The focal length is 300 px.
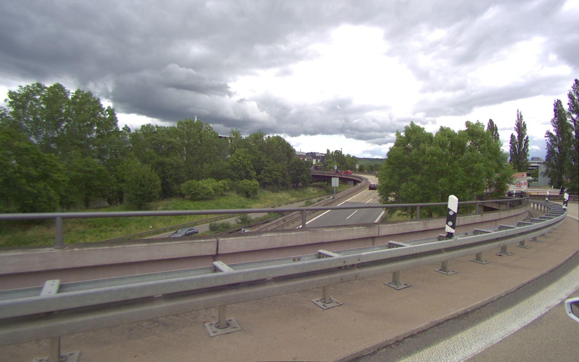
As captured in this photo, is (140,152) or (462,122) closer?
(462,122)

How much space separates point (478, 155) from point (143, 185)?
5084cm

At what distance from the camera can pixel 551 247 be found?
7.38 m

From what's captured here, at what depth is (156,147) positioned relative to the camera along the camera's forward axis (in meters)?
71.7

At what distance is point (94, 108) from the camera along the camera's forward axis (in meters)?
55.9

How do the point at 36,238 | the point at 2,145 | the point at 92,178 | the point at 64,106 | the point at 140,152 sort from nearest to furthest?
the point at 2,145, the point at 36,238, the point at 92,178, the point at 64,106, the point at 140,152

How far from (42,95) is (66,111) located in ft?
13.1

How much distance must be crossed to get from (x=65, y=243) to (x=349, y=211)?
34634 mm

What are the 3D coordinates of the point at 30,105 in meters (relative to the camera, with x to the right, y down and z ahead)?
(-43.49, -12.40, 49.45)

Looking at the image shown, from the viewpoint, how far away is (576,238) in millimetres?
8774

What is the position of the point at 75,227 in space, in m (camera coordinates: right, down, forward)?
(-28.85, 5.64, 39.67)

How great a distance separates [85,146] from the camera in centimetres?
5598

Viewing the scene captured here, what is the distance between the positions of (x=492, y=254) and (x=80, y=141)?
222 ft

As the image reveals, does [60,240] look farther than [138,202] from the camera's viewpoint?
No

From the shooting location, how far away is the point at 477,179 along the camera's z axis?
16523 mm

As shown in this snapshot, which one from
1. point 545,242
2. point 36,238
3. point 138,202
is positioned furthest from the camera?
point 138,202

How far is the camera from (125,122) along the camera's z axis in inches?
2600

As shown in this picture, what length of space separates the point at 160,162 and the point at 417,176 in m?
58.8

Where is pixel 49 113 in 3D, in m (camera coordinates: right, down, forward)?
(-40.90, -11.34, 50.07)

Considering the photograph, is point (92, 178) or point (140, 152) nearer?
point (92, 178)

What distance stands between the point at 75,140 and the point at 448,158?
64.2 meters

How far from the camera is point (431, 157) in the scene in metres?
17.1

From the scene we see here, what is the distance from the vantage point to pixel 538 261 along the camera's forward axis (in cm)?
593
